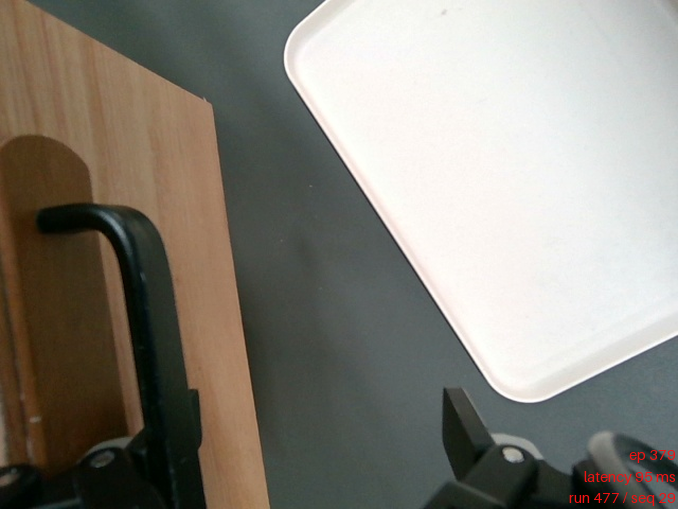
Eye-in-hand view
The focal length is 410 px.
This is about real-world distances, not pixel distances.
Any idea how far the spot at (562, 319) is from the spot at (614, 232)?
about 0.078 m
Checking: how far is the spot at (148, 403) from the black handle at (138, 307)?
about 0.026 m
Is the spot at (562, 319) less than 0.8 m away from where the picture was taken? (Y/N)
Y
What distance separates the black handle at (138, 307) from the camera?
about 0.109 m
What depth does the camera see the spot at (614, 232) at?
about 0.315 m
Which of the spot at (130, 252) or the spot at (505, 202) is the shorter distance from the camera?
the spot at (130, 252)
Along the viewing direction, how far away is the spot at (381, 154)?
about 0.355 m
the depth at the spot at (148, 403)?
about 0.109 m
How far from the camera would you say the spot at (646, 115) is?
about 0.303 m
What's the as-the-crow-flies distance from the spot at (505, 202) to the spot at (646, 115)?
about 0.117 m
